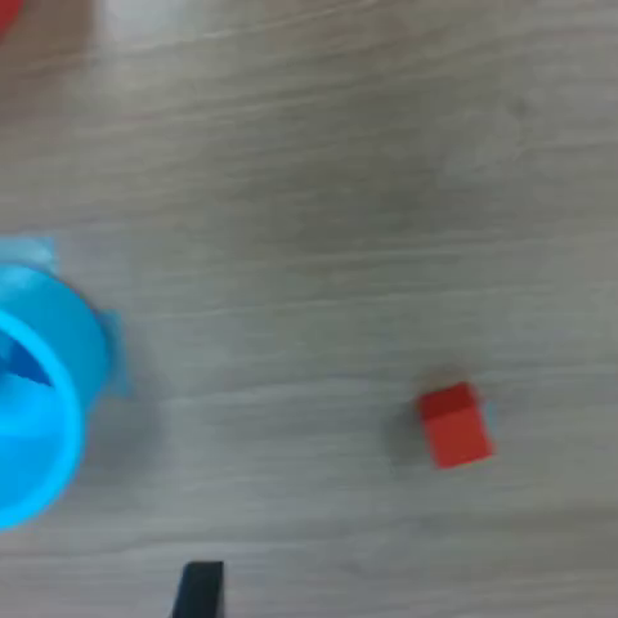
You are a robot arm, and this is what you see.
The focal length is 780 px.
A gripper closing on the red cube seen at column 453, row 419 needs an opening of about 25 mm.
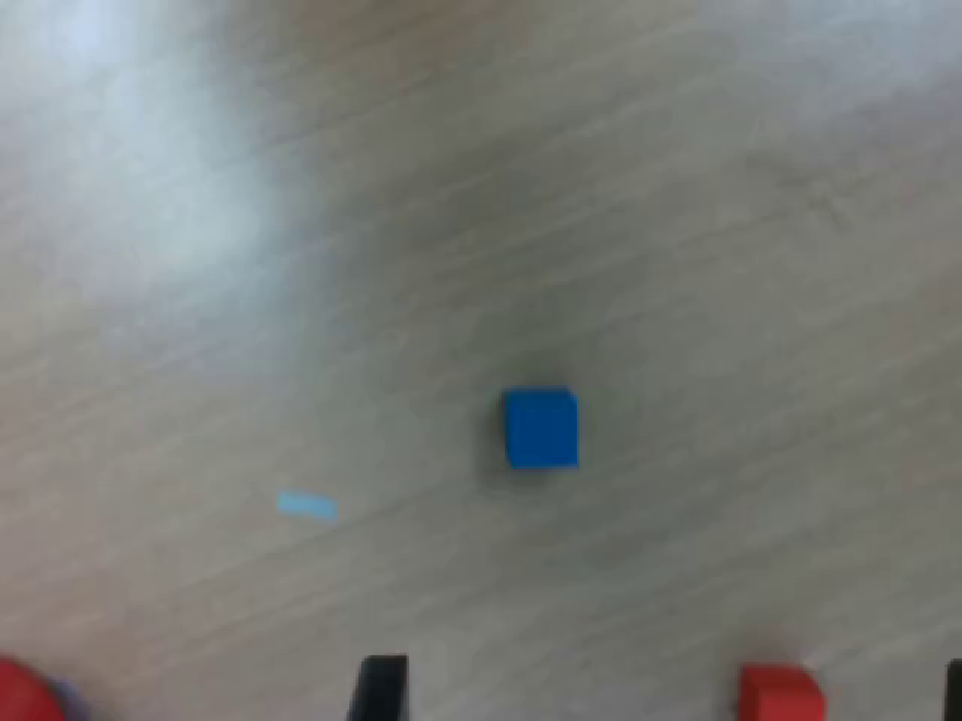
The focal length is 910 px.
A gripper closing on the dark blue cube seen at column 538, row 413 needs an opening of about 26 mm.
